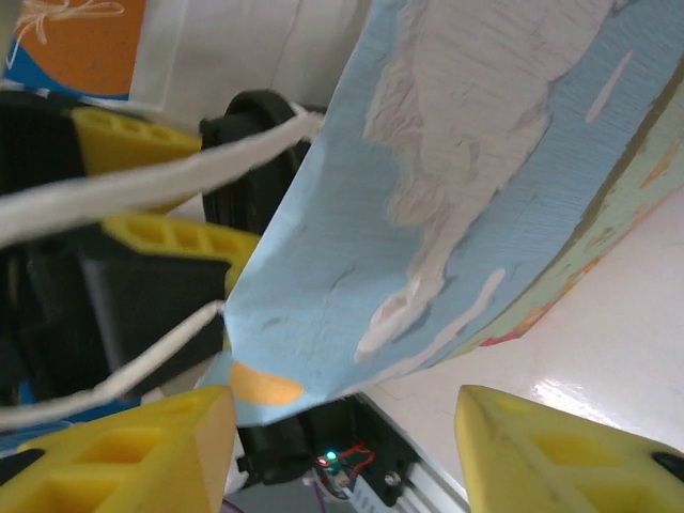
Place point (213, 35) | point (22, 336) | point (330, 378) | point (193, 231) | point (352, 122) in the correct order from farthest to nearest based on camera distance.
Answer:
1. point (213, 35)
2. point (330, 378)
3. point (193, 231)
4. point (22, 336)
5. point (352, 122)

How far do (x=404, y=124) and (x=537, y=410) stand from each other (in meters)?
0.06

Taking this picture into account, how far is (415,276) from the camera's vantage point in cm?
12.4

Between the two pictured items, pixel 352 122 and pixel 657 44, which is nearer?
pixel 352 122

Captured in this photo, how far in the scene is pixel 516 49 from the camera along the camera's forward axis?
89 millimetres

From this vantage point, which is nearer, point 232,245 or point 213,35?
point 232,245

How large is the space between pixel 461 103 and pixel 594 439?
6.9 centimetres

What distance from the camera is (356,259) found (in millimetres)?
111

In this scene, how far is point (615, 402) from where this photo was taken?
0.28m

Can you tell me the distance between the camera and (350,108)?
8.1 centimetres

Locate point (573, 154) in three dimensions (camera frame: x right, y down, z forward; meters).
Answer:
(0.071, -0.031, 0.127)

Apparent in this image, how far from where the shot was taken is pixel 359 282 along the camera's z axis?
0.12 metres

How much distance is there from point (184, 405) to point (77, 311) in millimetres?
44

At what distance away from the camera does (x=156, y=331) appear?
113mm

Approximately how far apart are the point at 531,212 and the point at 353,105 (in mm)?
84

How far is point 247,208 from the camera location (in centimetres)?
15.5

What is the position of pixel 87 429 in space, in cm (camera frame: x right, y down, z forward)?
(-4.3, 3.0, 7.1)
